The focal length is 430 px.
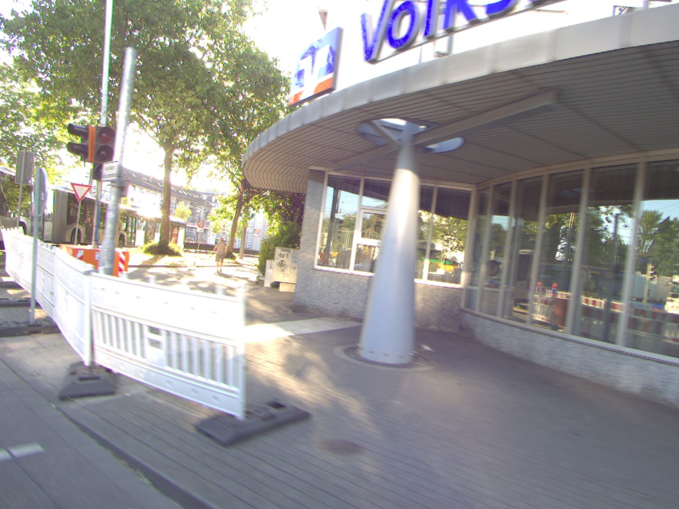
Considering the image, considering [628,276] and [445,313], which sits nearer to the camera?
[628,276]

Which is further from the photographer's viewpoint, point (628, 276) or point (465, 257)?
point (465, 257)

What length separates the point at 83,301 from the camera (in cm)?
458

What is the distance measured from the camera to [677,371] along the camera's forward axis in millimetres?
4834

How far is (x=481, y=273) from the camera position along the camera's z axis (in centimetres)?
884

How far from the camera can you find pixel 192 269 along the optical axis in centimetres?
1983

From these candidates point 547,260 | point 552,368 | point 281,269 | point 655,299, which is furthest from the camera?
point 281,269

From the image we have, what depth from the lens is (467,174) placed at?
7971 mm

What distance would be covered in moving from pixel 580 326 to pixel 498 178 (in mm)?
3107

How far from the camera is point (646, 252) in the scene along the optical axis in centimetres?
553

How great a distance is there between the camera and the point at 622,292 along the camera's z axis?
5713mm

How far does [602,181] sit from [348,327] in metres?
4.88

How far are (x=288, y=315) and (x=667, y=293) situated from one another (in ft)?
21.6

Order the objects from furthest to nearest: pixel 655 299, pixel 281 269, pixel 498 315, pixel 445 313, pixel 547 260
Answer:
pixel 281 269
pixel 445 313
pixel 498 315
pixel 547 260
pixel 655 299

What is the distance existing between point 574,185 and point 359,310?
4.70 metres

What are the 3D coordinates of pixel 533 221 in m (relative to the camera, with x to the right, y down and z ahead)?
(3.38, -0.55, 7.27)

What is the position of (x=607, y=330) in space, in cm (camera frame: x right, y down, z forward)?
(379, 104, 582)

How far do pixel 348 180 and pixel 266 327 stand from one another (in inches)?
142

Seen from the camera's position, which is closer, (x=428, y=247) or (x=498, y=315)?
(x=498, y=315)

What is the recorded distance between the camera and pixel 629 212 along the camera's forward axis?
580 centimetres

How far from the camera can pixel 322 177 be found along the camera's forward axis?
365 inches

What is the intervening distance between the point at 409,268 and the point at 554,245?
2.68m

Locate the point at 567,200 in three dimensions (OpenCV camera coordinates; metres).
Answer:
(3.64, -0.83, 6.66)
